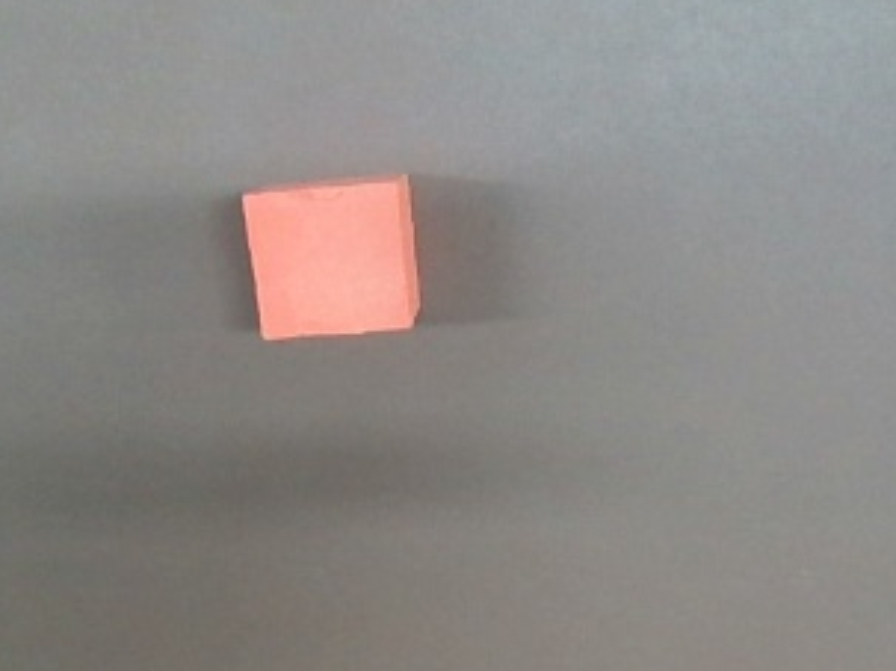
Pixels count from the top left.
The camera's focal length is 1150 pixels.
1. Grasp planning: width of the orange block (millimetres)? Tell me briefly.
The orange block: about 66 mm.
2. Range to the orange block (millimetres)? Tell me briefly.
Somewhere near 459 mm.
